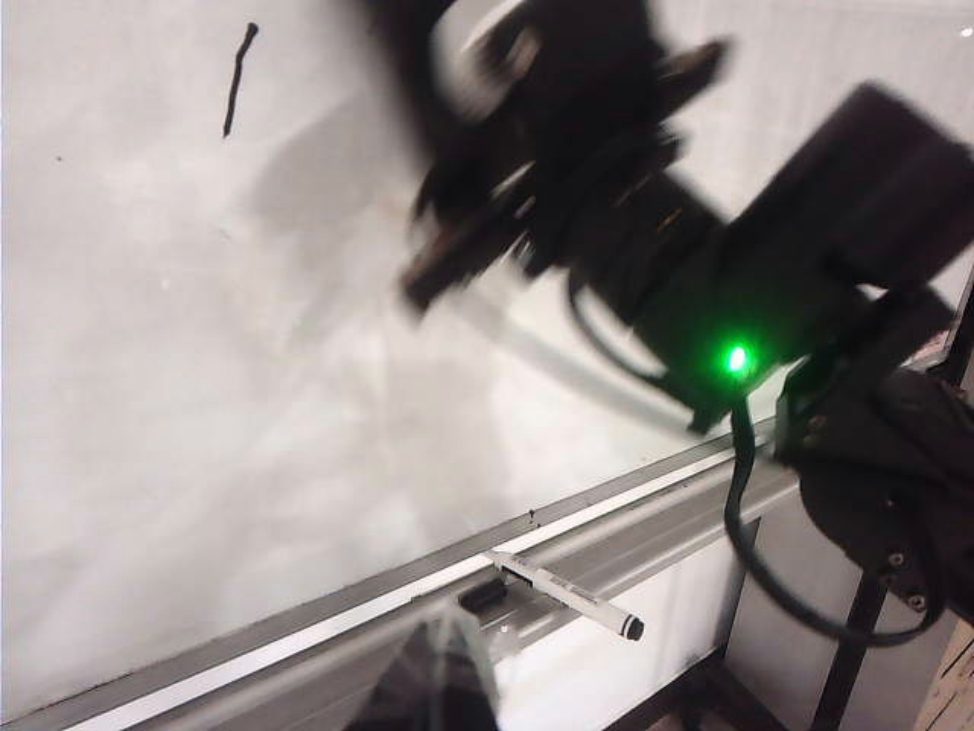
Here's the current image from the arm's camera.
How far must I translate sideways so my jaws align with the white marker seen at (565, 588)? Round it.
Should be 0.05 m to the right.
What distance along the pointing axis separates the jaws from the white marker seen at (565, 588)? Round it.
0.28 m more.
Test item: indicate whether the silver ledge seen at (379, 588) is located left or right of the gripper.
Left.
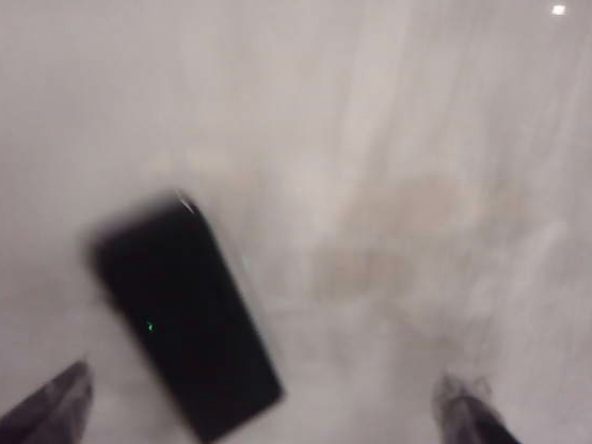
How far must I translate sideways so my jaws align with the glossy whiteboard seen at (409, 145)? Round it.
Should be 0.06 m to the right.
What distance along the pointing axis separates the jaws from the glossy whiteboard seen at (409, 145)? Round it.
0.19 m more.
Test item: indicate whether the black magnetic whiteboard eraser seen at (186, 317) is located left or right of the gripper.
Left.
